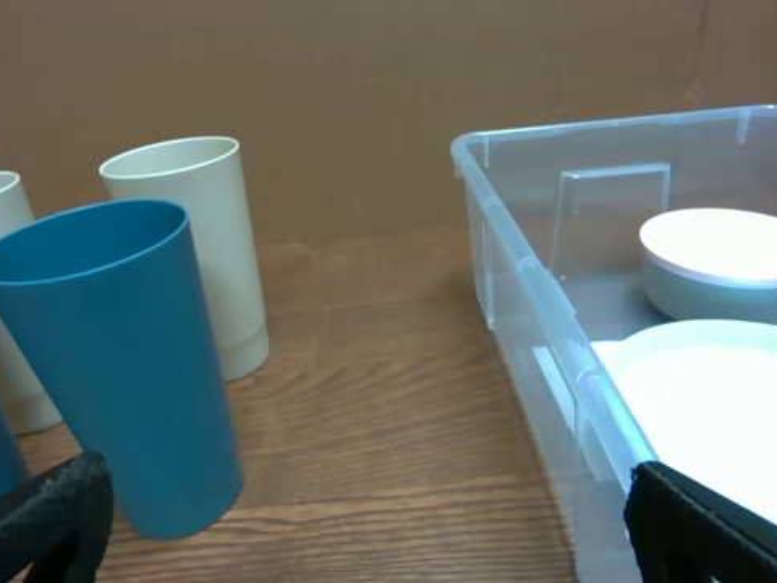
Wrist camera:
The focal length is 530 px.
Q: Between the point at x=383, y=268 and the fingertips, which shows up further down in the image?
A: The fingertips
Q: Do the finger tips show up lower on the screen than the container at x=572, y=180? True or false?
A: True
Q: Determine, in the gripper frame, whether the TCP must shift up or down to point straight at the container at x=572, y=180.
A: Down
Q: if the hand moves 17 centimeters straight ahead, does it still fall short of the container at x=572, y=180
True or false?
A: True
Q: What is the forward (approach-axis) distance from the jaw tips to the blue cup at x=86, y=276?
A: Around 11.0 centimeters
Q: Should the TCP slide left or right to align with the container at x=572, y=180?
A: Right
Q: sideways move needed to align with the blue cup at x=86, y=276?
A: 10.9 centimeters to the left
